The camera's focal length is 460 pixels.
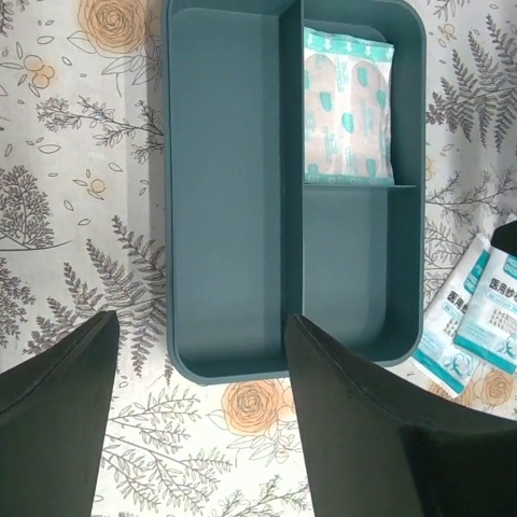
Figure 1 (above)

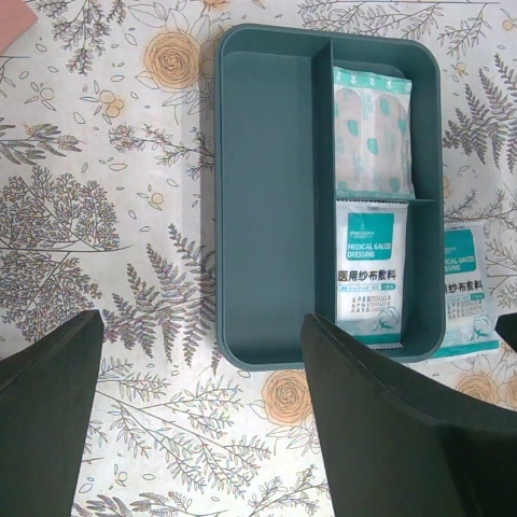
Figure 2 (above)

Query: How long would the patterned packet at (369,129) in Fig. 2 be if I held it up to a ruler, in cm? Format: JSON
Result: {"result_cm": 9}
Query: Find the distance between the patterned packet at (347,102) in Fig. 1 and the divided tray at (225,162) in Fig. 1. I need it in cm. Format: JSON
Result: {"result_cm": 9}
